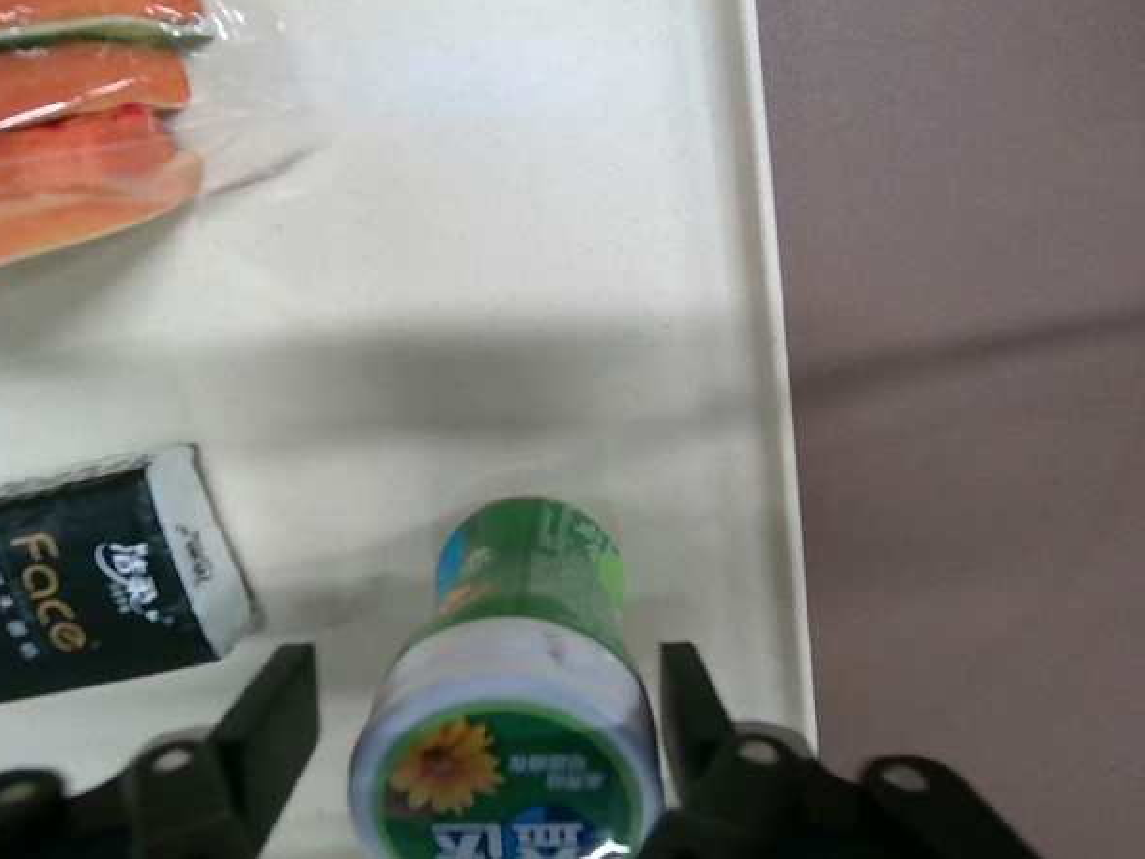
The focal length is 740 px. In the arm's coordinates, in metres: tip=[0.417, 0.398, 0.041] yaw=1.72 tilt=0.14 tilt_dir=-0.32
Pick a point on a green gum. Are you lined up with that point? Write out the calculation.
Green gum: at (514, 708)
Going straight down, the gripper lands at: (493, 663)
Offset right in the image ≈ 0.008 m
Offset up in the image ≈ 0.014 m (as if seen from straight overhead; perspective puts the point's pixel below the landing spot)
Image right, in the arm's axes = (cos(yaw), sin(yaw)) = (cos(1.72), sin(1.72)) = (-0.149, 0.989)
Image up, in the arm's axes = (-sin(yaw), cos(yaw)) = (-0.989, -0.149)
Move = offset right × image right + offset up × image up = 0.008 × (-0.149, 0.989) + 0.014 × (-0.989, -0.149) = (-0.015, 0.006) m
New position = tip + move = (0.417, 0.398) + (-0.015, 0.006) = (0.402, 0.404) m
Length of the move = √((-0.015)² + 0.006²) = 0.016 m
Lined up (within 0.02 m)? 0.016 < 0.02, so yes
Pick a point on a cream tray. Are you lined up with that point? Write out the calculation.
Cream tray: at (495, 236)
Going straight down, the gripper lands at: (493, 663)
Offset right in the image ≈ -0.002 m
Offset up in the image ≈ 0.086 m
Image right, in the arm's axes = (cos(yaw), sin(yaw)) = (cos(1.72), sin(1.72)) = (-0.149, 0.989)
Image up, in the arm's axes = (-sin(yaw), cos(yaw)) = (-0.989, -0.149)
Move = offset right × image right + offset up × image up = -0.002 × (-0.149, 0.989) + 0.086 × (-0.989, -0.149) = (-0.085, -0.015) m
New position = tip + move = (0.417, 0.398) + (-0.085, -0.015) = (0.332, 0.383) m
Length of the move = √((-0.085)² + (-0.015)²) = 0.086 m
Lined up (within 0.02 m)? 0.086 ≥ 0.02, so no
